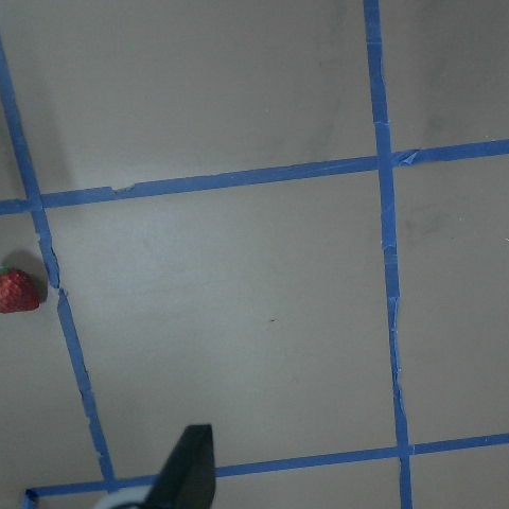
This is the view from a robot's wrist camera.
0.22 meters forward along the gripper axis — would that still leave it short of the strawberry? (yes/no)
no
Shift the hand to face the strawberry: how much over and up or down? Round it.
Move 0.22 meters left and 0.02 meters up to align with the strawberry.
